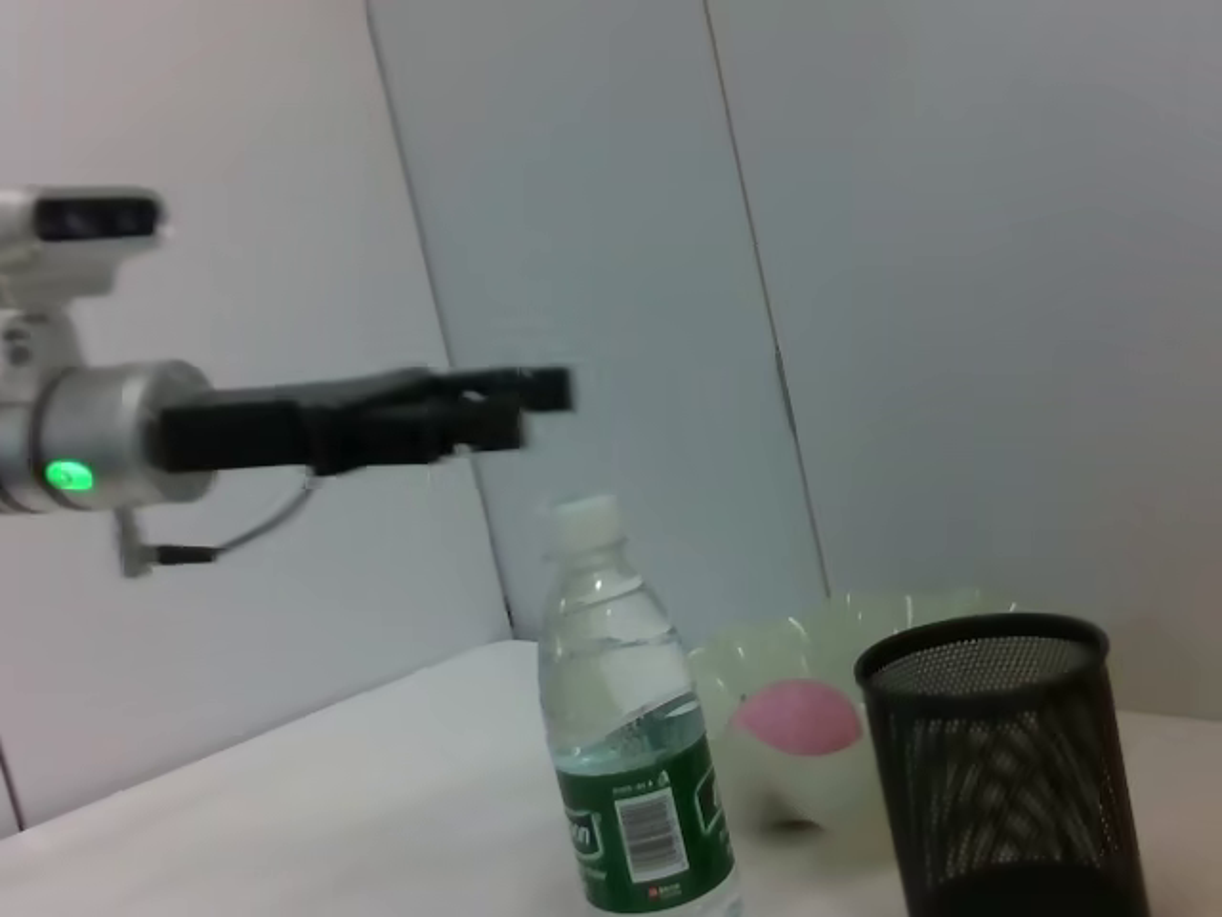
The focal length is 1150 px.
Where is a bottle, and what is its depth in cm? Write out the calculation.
Position in the image: (621, 736)
Edges: (547, 732), (698, 699)
Span in pixels = √((698 − 547)² + (732 − 699)²) = 155 px
Physical span ≈ 5.7 cm
Distance from the camera = focal length × physical span / span in pixels = 1150 × 5.7 / 155 = 42.3 cm
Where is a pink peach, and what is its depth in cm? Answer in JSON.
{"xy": [799, 717], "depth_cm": 51.4}
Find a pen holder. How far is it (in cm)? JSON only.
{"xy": [993, 765], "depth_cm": 35.8}
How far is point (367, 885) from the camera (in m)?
0.57
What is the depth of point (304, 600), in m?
0.92
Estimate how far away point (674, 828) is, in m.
0.42
